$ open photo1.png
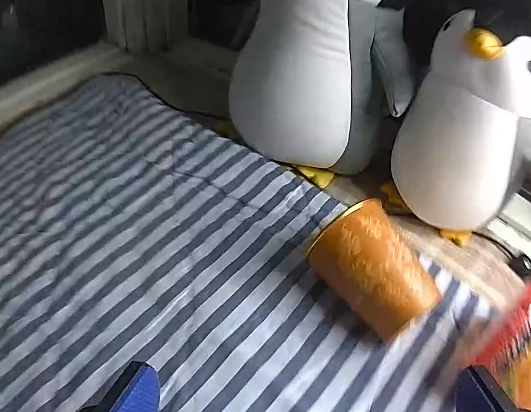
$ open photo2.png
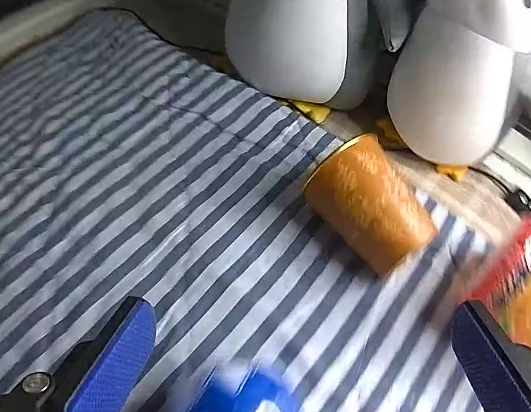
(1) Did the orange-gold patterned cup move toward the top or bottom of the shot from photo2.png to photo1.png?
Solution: Bottom.
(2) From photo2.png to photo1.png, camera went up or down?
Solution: Up.
